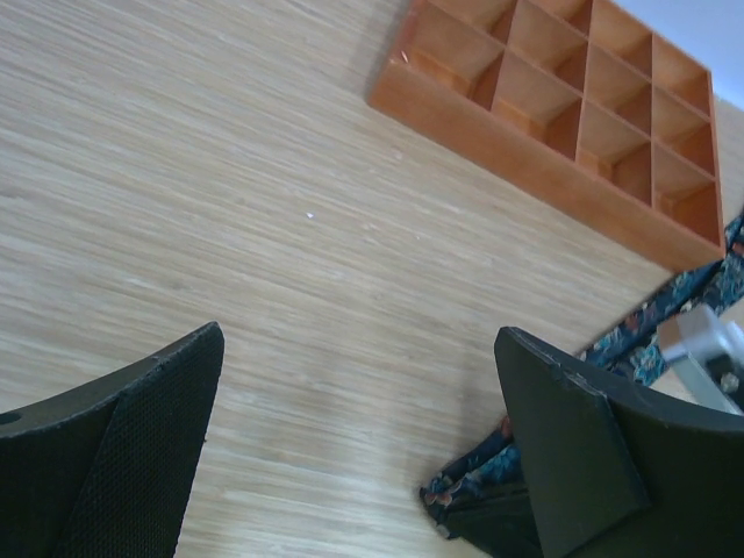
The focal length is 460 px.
Based on this wrist cam shot, is the navy floral fabric necktie left of where the TCP is now?
No
How far must I push the gripper forward so the fingertips line up with the navy floral fabric necktie?
11.5 centimeters
